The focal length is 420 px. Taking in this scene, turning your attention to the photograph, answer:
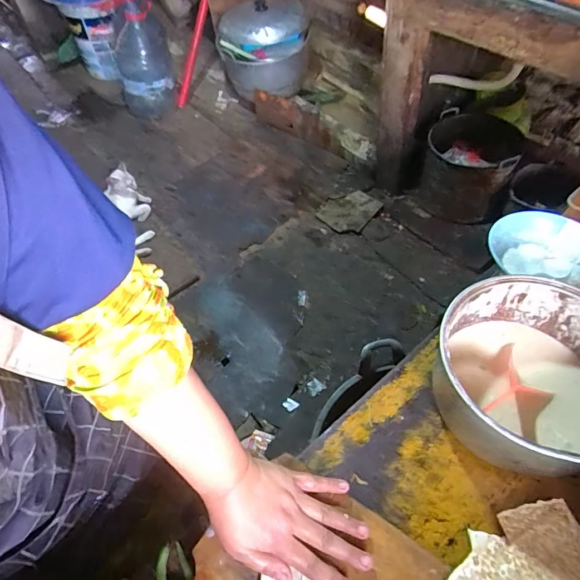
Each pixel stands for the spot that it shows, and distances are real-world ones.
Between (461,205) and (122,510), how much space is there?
142.2 centimetres

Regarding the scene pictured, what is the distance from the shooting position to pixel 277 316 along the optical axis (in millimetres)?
1339

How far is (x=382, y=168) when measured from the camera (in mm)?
1678

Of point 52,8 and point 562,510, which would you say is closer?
point 562,510

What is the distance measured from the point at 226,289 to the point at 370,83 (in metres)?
1.38

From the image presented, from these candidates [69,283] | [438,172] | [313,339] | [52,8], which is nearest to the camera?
[69,283]

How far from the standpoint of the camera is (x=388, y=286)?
143.7cm

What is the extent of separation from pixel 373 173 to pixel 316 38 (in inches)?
40.65

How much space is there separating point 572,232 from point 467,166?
2.957 feet

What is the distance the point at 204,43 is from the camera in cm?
231.7

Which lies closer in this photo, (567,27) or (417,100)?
(567,27)

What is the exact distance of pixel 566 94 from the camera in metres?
1.55

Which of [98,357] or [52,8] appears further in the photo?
[52,8]

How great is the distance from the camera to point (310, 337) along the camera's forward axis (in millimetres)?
1298

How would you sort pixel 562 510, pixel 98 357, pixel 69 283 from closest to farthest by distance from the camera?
pixel 69 283 → pixel 98 357 → pixel 562 510

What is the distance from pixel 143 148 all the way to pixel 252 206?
770 millimetres

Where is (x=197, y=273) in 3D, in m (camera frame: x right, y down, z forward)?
(-0.316, -0.056, 1.424)

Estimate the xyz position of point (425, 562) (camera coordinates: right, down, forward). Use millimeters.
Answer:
(127, 256, 391)

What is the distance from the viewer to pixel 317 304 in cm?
138.5

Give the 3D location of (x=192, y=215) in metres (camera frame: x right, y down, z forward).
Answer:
(-0.375, -0.286, 1.596)

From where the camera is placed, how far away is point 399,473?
1.484ft

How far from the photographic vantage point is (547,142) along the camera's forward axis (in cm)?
171.9

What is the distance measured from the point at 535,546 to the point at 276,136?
1825 mm
